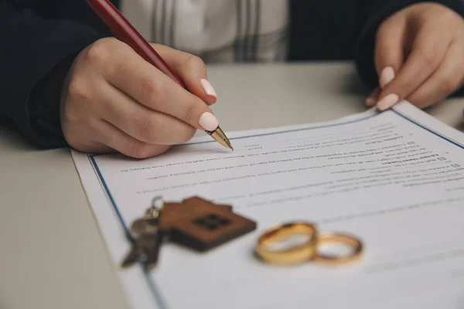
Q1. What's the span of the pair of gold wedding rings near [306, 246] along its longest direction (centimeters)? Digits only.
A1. 3.7

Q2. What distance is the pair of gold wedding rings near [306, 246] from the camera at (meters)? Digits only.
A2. 0.245

